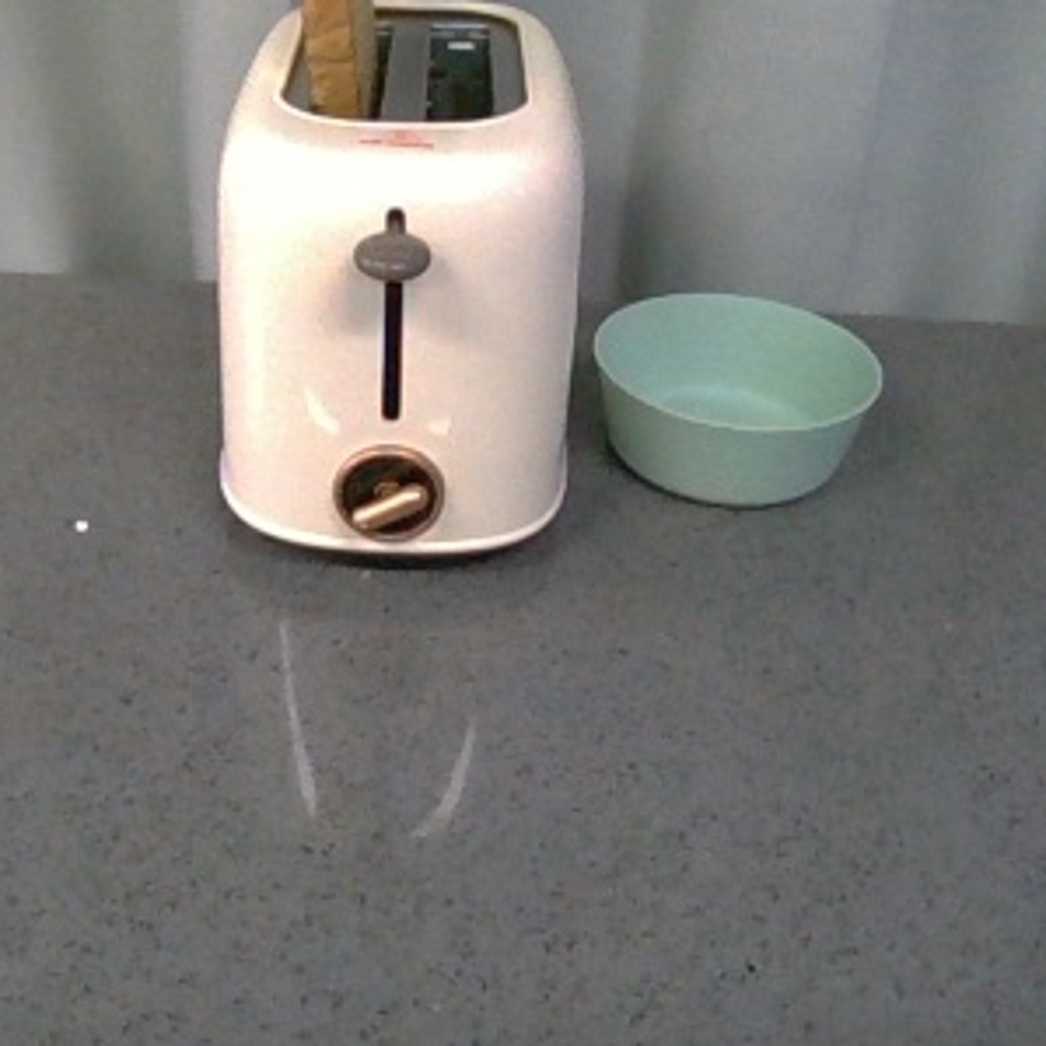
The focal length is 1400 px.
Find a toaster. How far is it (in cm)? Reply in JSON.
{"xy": [397, 250], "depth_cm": 43.6}
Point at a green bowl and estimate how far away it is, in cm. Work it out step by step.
Pixel: (739, 397)
Edges: (603, 400), (872, 400)
Span in pixels = 872 - 603 = 269 px
Physical span ≈ 11.5 cm
Depth = focal length × physical span / span in pixels = 1400 × 11.5 / 269 = 59.9 cm
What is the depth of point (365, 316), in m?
0.469
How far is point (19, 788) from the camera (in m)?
0.435
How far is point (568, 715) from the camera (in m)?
0.467
